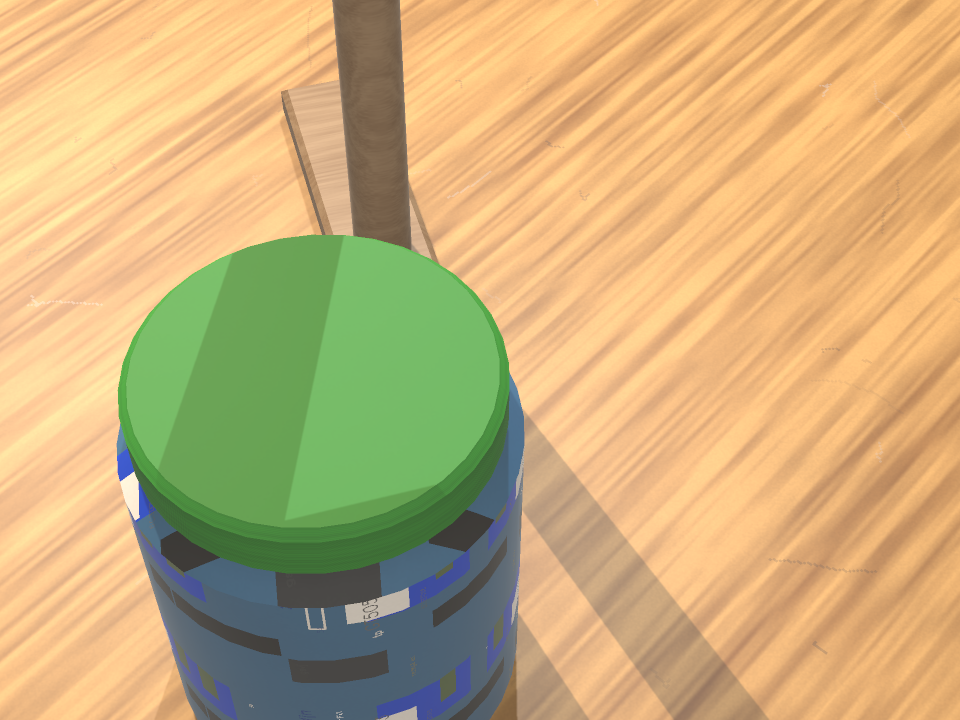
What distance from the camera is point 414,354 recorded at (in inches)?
12.49

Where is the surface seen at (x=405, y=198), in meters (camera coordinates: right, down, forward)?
(-0.021, -0.046, 0.451)

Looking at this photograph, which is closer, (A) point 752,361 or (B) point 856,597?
(B) point 856,597

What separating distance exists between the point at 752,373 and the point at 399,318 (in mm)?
167

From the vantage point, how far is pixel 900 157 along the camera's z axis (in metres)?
0.52

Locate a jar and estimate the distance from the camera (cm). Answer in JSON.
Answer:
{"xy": [327, 484], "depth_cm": 29.7}

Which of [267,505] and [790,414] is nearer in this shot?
[267,505]

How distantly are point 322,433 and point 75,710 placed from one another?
133 mm

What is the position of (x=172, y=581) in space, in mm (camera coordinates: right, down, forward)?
(-62, 45, 318)

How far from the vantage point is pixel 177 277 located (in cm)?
48.2

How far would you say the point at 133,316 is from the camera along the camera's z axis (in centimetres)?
47.2

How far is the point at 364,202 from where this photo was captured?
44.6cm

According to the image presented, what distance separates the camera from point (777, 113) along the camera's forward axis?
1.733ft

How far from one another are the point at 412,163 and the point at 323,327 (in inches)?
7.89

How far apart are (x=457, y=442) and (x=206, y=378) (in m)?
0.05

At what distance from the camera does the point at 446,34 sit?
1.816ft

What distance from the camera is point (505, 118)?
527mm

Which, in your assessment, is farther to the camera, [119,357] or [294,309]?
[119,357]
